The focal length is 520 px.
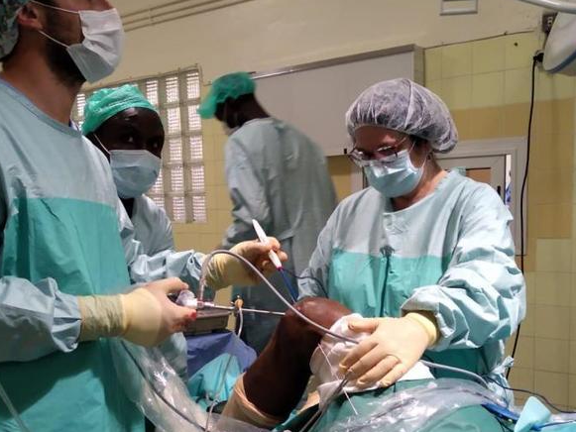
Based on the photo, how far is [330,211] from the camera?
212 centimetres

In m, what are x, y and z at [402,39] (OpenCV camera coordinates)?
(0.56, -0.88, 2.61)

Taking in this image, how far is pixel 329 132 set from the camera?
2.67m

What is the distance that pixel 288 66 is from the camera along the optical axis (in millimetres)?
2826

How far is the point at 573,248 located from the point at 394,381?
5.66 ft

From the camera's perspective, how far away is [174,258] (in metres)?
1.33

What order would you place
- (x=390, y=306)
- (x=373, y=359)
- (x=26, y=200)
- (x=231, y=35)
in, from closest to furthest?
(x=26, y=200), (x=373, y=359), (x=390, y=306), (x=231, y=35)

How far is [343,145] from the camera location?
2654 millimetres

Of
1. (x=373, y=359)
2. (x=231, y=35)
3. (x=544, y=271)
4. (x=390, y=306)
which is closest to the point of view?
(x=373, y=359)

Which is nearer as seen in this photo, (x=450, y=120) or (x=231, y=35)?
(x=450, y=120)

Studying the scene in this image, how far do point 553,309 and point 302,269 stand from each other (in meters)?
1.22

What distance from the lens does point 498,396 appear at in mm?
1105

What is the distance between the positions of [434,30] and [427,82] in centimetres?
24

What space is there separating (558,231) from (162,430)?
2.00m

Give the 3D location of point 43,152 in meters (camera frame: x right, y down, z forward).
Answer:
(-0.40, -0.10, 0.84)

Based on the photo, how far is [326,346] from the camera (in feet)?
3.55

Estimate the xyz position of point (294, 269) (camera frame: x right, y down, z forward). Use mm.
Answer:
(26, 208, 2034)

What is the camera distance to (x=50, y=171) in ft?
2.72

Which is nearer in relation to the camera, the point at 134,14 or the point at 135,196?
the point at 135,196

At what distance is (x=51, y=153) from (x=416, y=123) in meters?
0.88

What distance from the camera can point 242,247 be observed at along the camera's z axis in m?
1.31

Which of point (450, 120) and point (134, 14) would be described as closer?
point (450, 120)

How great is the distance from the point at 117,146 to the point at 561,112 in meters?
1.86
